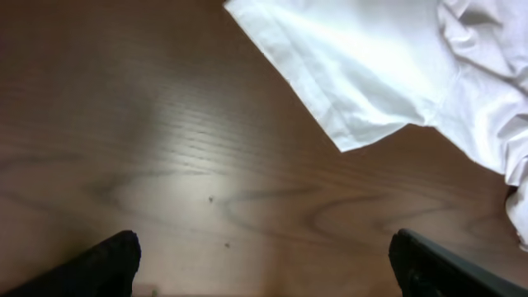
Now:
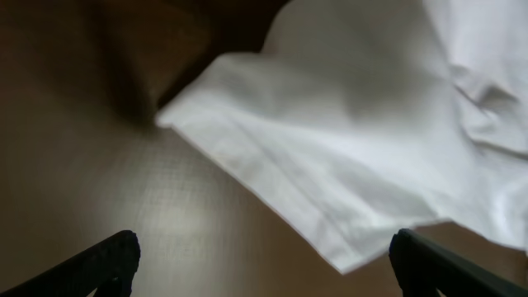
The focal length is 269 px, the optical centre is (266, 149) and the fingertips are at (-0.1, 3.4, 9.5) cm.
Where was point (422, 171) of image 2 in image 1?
[414, 78]
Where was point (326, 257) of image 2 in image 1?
[330, 136]
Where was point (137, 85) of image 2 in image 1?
out of view
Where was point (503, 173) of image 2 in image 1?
[482, 90]
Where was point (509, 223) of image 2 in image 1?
[488, 141]
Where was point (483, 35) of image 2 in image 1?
out of view
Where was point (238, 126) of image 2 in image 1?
[276, 21]
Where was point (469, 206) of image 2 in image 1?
[452, 117]
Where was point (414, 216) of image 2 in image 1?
[404, 116]
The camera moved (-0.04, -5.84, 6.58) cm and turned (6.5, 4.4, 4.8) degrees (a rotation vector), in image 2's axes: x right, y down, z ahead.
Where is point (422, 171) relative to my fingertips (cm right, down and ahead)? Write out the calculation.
In image 1: (414, 78)
Lens distortion: small
Corrected for the turn = (414, 78) rotated by (-6.5, -4.4, -4.8) degrees = (380, 101)
Disparity in y = 101 - 171 = -70 px
Pixels from centre = 101 - 149 = -48 px
Depth = (focal length · move down - pixels from centre · move ahead) / disparity = (269 · (-5.84) - (-48) · 6.58) / (-70) = (-1570.96 - (-315.84)) / (-70) = -1255.12 / (-70) = 17.9 cm
Right of the camera = (x - centre x) · depth / focal length = (422 - 266) · 17.9 / 269 = 10.4 cm
Down from the camera = (y - centre y) · depth / focal length = (171 - 149) · 17.9 / 269 = 1.5 cm
Offset = (right, down, depth) - fingertips = (10.4, 1.5, 17.9) - (-0.1, 3.4, 9.5) = (10.5, -1.9, 8.4) cm
Would the fingertips close on that exact spot? no
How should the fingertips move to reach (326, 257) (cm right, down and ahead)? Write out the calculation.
In image 1: (330, 136)
Lens distortion: small
Corrected for the turn = (330, 136) rotated by (-6.5, -4.4, -4.8) degrees = (309, 162)
Disparity in y = 162 - 257 = -95 px
Pixels from centre = 162 - 149 = 13 px
Depth = (focal length · move down - pixels from centre · move ahead) / disparity = (269 · (-5.84) - 13 · 6.58) / (-95) = (-1570.96 - 85.54) / (-95) = -1656.5 / (-95) = 17.4 cm
Right of the camera = (x - centre x) · depth / focal length = (326 - 266) · 17.4 / 269 = 3.9 cm
Down from the camera = (y - centre y) · depth / focal length = (257 - 149) · 17.4 / 269 = 7.0 cm
Offset = (right, down, depth) - fingertips = (3.9, 7.0, 17.4) - (-0.1, 3.4, 9.5) = (4.0, 3.6, 7.9) cm
Would the fingertips close on that exact spot? no
